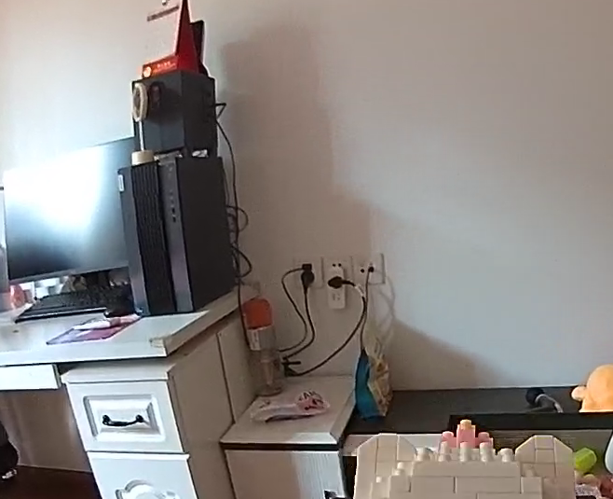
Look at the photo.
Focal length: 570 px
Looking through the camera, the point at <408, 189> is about 1.52 m away.
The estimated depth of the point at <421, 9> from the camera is 1.46 m.
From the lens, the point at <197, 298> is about 1.38 m away.
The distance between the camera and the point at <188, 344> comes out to 1.27 m.
